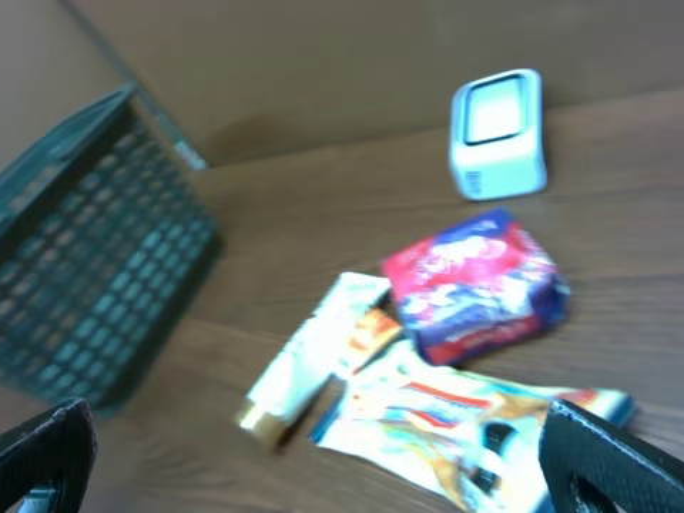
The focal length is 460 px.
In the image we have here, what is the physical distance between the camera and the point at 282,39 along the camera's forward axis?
713 millimetres

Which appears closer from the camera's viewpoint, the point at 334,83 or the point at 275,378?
the point at 275,378

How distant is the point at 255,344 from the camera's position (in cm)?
57.0

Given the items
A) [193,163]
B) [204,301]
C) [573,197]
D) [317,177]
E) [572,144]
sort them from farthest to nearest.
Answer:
[193,163], [317,177], [204,301], [572,144], [573,197]

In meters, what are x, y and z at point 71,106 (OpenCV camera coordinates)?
(-0.558, -0.311, 0.916)

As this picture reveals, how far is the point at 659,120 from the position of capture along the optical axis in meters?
0.497

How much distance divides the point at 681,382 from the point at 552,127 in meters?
0.343

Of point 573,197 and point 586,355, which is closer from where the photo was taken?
point 586,355

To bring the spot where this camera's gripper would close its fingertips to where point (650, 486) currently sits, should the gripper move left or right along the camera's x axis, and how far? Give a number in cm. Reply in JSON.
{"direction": "right", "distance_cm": 4.9}

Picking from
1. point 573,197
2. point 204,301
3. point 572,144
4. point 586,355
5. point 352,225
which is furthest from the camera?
point 204,301

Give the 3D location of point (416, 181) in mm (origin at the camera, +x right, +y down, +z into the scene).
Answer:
(100, -101, 630)

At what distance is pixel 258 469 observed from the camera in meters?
0.448

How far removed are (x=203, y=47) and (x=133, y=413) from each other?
0.621 m

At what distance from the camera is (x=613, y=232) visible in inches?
17.13

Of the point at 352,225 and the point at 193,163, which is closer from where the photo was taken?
the point at 352,225

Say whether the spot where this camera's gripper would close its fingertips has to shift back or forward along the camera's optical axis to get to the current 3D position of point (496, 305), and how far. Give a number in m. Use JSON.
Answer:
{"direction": "forward", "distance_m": 0.279}

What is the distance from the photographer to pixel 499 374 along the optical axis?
397mm

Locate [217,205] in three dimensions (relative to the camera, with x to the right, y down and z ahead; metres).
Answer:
(-0.246, -0.099, 0.895)

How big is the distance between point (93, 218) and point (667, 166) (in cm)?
63.2

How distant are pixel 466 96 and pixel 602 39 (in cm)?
15.4

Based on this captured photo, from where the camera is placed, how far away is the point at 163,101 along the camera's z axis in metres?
1.004

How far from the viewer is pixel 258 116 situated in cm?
88.3

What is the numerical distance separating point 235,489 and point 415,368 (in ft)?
0.704

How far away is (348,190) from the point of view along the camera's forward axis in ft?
2.294

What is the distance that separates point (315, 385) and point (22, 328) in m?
0.338

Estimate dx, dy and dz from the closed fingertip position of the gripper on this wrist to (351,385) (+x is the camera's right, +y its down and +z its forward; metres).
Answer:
(0.014, 0.083, 0.327)

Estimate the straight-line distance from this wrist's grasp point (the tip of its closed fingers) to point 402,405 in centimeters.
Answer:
29.4
